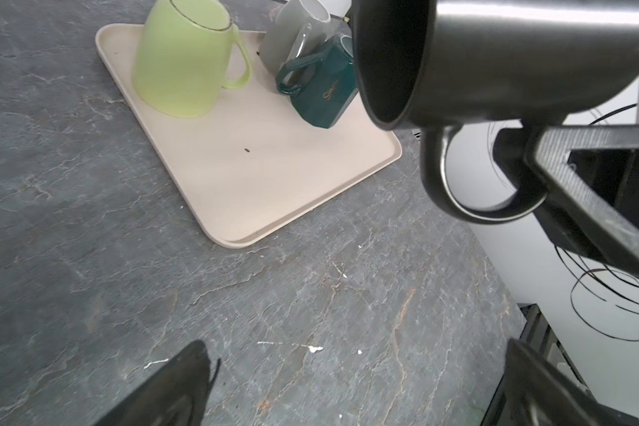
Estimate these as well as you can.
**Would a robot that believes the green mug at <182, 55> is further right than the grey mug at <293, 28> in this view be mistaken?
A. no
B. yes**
B. yes

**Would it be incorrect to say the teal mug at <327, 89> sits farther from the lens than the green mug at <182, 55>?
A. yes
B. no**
B. no

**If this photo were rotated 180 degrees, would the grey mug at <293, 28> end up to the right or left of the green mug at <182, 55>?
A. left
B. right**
A. left

